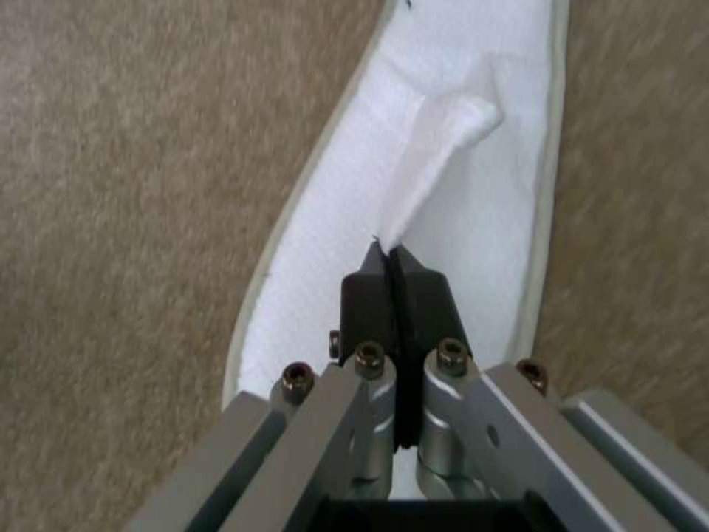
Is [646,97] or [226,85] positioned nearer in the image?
[646,97]

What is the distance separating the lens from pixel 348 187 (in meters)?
0.174

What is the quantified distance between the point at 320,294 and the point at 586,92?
0.135 meters

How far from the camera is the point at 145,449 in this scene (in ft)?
0.515

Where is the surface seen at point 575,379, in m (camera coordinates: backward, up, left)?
(-0.127, -0.031, -0.079)

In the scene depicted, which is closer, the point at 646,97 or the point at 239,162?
the point at 646,97

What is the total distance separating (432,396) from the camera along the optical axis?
89 millimetres

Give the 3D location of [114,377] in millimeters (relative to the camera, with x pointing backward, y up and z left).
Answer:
(-171, -41, 116)

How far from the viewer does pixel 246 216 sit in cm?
18.0

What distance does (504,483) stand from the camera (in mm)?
71

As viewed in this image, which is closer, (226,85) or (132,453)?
(132,453)

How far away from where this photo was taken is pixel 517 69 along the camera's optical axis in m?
0.165

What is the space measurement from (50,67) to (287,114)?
199 millimetres

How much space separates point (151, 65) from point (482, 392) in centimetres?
25.1

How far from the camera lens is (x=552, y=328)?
0.438ft

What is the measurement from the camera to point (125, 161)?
0.211m

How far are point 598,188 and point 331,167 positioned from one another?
0.379 feet

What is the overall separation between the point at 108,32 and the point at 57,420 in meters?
0.199

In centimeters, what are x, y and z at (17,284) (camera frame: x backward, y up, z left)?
(-20.4, -0.8, 19.4)

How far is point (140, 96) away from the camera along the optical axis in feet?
0.735

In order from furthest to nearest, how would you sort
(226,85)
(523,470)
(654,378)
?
(226,85)
(654,378)
(523,470)

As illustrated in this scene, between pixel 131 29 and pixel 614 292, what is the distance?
12.01 inches

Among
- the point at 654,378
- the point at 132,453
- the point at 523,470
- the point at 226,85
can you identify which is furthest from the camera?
the point at 226,85
